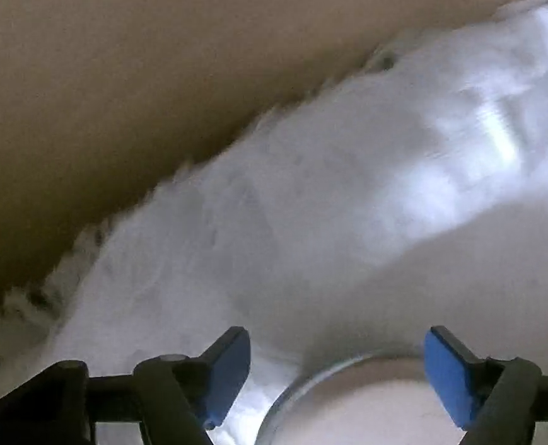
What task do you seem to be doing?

I seem to be reaching for or handling a round, pale-rimmed object, though I can't tell what for.

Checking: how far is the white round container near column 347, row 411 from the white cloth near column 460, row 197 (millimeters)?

94 mm

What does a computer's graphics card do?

It processes and renders the images shown on the screen.

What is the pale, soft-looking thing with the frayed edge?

A piece of white cloth

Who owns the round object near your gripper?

I can't tell from the photo who owns it.

